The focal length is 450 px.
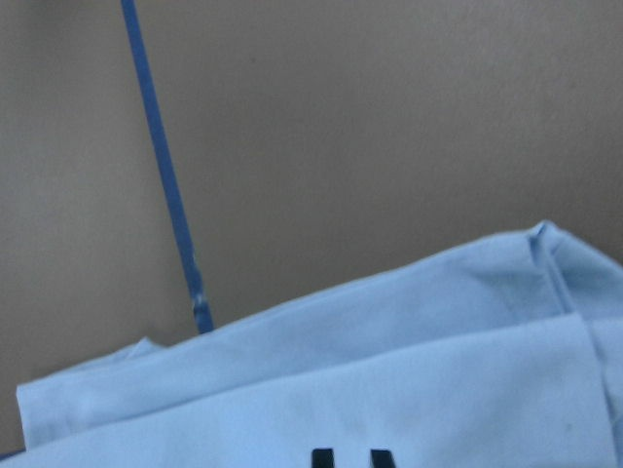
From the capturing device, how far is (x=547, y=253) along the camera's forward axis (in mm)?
191

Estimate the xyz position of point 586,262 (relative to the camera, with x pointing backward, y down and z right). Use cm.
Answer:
(-18.7, 1.3, 11.4)

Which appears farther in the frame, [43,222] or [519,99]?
[43,222]

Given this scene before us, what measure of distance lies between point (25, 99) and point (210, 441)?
0.889 feet

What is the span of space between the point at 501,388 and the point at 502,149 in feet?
0.351

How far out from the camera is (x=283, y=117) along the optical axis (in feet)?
0.827

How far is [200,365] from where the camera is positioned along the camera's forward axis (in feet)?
0.812

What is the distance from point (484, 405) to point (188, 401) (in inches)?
6.05

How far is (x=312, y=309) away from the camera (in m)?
0.230

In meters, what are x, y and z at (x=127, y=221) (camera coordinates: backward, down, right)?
(-0.279, -0.007, -0.115)

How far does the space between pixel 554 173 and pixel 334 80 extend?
11.9 cm

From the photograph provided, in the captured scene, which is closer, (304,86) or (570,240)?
(570,240)

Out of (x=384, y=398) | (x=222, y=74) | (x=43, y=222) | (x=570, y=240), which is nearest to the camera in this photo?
(x=570, y=240)

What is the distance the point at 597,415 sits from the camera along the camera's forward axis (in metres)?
0.180

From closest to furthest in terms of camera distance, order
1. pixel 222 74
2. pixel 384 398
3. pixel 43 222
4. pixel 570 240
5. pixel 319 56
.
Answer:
1. pixel 570 240
2. pixel 384 398
3. pixel 319 56
4. pixel 222 74
5. pixel 43 222

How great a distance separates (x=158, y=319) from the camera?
263mm

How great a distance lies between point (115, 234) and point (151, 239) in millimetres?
28

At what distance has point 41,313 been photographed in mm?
293

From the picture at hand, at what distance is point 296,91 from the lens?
0.825ft

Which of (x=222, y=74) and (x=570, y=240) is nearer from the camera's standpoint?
(x=570, y=240)

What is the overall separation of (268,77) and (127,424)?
21.5 centimetres

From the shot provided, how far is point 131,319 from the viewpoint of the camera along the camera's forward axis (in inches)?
10.58

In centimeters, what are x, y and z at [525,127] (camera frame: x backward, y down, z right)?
(-20.8, -4.9, 9.8)
